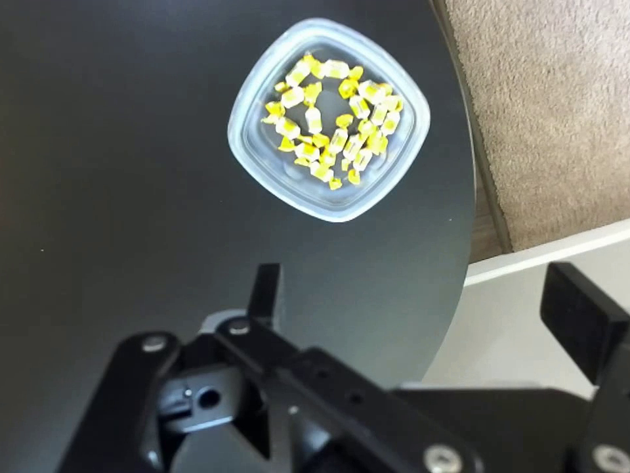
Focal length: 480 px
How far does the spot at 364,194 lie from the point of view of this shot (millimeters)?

506 mm.

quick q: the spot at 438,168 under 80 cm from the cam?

Yes.

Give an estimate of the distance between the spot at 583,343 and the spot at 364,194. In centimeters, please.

37.9 cm.

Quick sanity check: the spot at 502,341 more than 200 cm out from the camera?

No.

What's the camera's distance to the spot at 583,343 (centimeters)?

13.5 cm.

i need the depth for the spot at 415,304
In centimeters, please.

61.0 cm.

